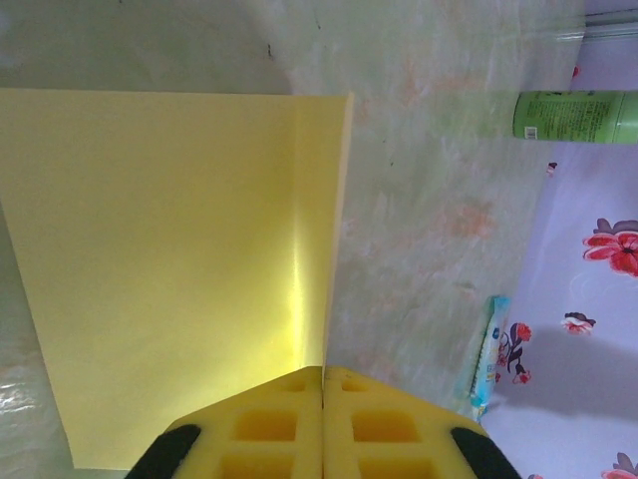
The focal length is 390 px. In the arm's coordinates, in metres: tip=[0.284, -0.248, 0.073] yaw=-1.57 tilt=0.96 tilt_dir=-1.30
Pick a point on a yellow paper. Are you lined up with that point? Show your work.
Yellow paper: at (173, 217)
Going straight down, the gripper lands at: (178, 297)
Gap right in the image ≈ 0.001 m
Gap up in the image ≈ 0.027 m
Image right, in the arm's axes = (cos(yaw), sin(yaw)) = (cos(-1.57), sin(-1.57)) = (0.001, -1.000)
Image up, in the arm's axes = (-sin(yaw), cos(yaw)) = (1.000, 0.001)
Move = gap right * image right + gap up * image up = 0.001 * (0.001, -1.000) + 0.027 * (1.000, 0.001) = (0.027, -0.001) m
New position = tip + move = (0.284, -0.248) + (0.027, -0.001) = (0.311, -0.249) m
Distance to move = sqrt(0.027^2 + (-0.001)^2) = 0.027 m
Lined up (within 0.02 m)? 0.027 >= 0.02, so no
